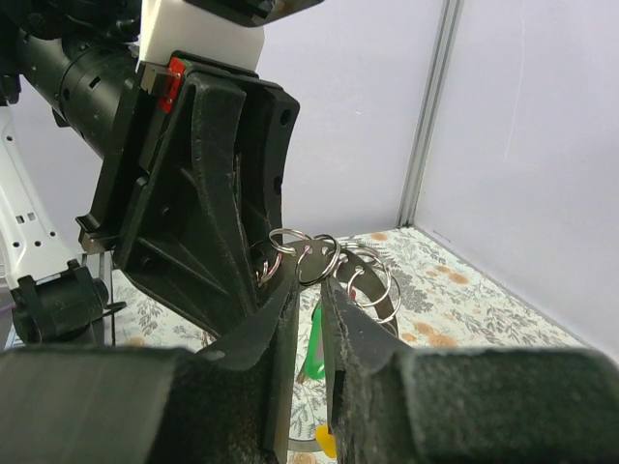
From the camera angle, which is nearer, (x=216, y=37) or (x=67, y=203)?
(x=216, y=37)

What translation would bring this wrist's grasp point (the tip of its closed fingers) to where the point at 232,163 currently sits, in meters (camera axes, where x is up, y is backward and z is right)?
(0.048, -0.005, -0.032)

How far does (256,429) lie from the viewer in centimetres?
6.0

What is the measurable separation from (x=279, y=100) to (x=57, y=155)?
641 millimetres

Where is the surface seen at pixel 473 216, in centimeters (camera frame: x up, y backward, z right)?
(4.5, -84.5, 35.9)

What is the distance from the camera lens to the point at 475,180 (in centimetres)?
82.8

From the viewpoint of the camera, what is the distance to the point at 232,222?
0.16 meters

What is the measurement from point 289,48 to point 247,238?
2.167 feet

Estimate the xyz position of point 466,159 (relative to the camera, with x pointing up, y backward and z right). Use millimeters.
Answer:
(171, -843, 344)

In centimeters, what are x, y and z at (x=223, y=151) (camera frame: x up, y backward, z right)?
(3.4, -14.9, -3.5)

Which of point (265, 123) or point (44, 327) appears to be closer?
point (265, 123)

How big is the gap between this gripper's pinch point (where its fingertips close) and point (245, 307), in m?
0.03

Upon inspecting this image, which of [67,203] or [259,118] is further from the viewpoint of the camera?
[67,203]

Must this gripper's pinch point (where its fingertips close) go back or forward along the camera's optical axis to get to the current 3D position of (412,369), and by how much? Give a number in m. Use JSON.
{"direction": "back", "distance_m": 0.116}

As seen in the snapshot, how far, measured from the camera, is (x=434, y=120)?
912 millimetres

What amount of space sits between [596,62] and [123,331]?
84.0 cm

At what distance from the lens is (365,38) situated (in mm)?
774

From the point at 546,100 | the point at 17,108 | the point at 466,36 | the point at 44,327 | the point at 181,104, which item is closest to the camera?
the point at 181,104

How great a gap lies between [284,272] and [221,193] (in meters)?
0.04

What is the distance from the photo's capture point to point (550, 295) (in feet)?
2.31

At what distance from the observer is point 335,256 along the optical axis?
153mm

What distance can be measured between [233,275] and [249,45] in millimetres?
100

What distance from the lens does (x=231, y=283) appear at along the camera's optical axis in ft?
0.53

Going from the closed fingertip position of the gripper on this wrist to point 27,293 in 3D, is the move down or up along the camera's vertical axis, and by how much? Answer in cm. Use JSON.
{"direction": "down", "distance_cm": 4.1}

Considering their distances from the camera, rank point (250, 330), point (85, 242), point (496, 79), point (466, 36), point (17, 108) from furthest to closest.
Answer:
point (466, 36) > point (496, 79) > point (17, 108) > point (85, 242) > point (250, 330)

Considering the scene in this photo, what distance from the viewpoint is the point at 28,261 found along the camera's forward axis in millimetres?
395

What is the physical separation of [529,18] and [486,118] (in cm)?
18.4
